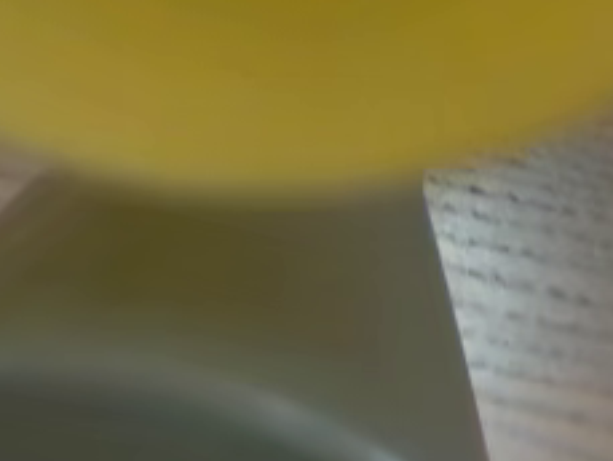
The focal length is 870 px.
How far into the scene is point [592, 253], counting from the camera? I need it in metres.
0.152
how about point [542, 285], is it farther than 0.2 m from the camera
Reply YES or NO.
NO.
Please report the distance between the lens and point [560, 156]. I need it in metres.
0.142
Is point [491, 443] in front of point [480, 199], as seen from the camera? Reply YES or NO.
NO.
